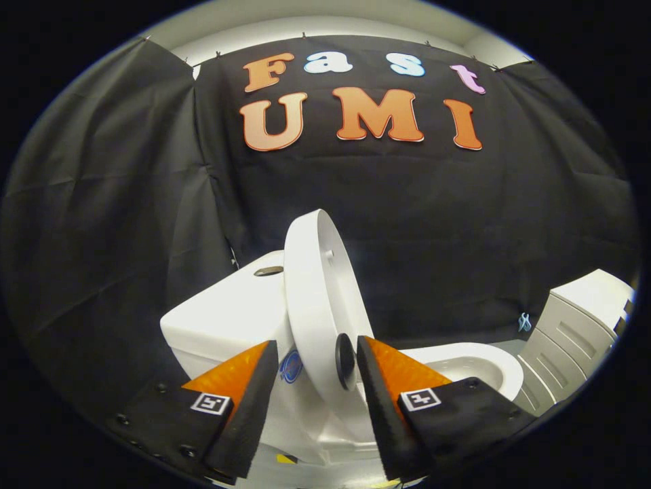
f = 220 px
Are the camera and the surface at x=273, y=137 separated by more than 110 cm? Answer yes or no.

no

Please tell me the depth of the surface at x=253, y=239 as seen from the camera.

99.9 cm

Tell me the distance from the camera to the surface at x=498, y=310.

96.8 cm

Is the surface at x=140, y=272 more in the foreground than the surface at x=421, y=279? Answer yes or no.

yes

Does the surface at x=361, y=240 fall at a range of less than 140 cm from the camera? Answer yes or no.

yes

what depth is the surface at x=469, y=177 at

82.8 cm

